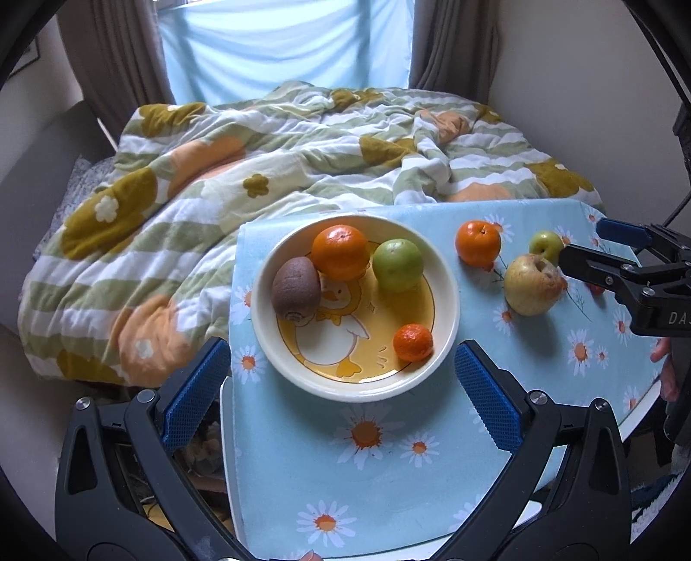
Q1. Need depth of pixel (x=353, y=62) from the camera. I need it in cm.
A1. 114.0 cm

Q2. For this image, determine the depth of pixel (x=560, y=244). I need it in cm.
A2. 26.2 cm

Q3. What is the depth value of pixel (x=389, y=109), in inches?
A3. 35.2 in

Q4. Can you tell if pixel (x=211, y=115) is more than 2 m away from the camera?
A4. no

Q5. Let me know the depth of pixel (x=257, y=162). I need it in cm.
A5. 64.4 cm

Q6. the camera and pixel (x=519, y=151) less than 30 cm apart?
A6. no

